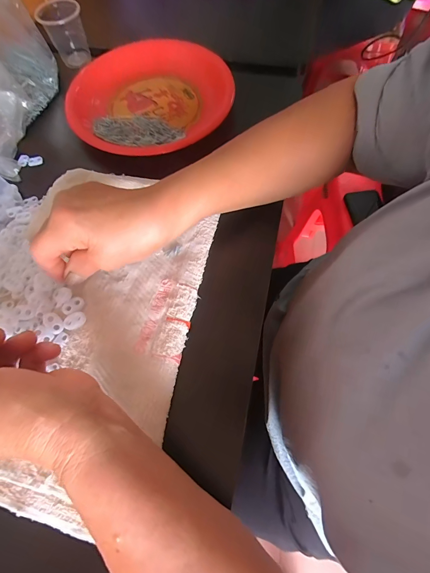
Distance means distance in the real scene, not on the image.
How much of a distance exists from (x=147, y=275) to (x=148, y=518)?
0.679ft

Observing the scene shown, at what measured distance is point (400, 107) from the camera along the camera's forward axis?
0.722ft

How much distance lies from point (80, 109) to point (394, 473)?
49.9 centimetres

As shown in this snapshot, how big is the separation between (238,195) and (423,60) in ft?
0.541

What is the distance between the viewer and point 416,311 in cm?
19.0

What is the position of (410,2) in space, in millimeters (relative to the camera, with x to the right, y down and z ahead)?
(587, -854, 873)

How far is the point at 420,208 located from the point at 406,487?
7.17 inches

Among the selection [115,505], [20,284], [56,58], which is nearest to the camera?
[115,505]

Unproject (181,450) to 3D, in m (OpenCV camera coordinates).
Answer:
(-0.033, 0.163, 0.290)

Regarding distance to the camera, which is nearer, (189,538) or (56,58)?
(189,538)

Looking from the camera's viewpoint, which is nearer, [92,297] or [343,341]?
[343,341]

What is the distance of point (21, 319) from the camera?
0.288 m

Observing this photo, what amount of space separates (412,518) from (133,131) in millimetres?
469

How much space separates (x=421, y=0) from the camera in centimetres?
119.4

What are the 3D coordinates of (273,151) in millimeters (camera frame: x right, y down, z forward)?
(55, -126, 272)

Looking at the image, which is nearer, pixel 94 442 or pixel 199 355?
pixel 94 442

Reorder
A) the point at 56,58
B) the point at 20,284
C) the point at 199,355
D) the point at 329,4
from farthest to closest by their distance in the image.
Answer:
the point at 329,4 > the point at 56,58 > the point at 199,355 > the point at 20,284

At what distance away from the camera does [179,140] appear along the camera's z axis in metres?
0.376

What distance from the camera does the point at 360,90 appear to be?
0.260 meters

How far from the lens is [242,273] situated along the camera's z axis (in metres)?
0.395

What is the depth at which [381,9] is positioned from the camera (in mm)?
872

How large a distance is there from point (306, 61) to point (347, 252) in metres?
1.162

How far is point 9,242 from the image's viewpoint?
1.066 feet
